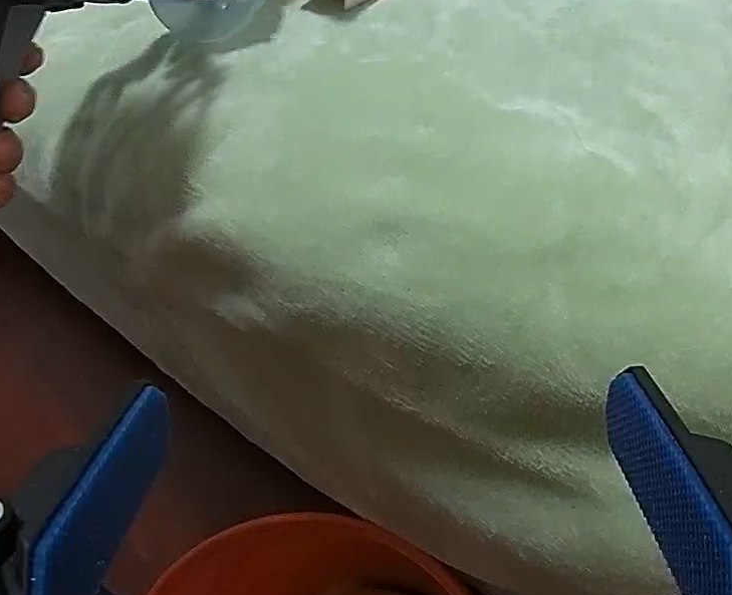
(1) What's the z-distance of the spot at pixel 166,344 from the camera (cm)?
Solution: Roughly 37.9 centimeters.
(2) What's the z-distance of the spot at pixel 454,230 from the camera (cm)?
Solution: Roughly 18.5 centimeters.
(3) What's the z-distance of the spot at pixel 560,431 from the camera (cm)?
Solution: Roughly 17.3 centimeters.
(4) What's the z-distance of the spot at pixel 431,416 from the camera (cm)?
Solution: Roughly 20.5 centimeters.
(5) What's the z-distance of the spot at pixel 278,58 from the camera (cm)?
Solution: Roughly 26.7 centimeters.
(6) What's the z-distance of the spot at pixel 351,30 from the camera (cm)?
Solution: Roughly 26.8 centimeters.
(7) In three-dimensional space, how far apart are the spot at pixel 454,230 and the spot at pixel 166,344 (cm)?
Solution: Roughly 25.2 centimeters in a straight line.
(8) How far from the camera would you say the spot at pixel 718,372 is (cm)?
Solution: Estimated at 14.5 centimeters.
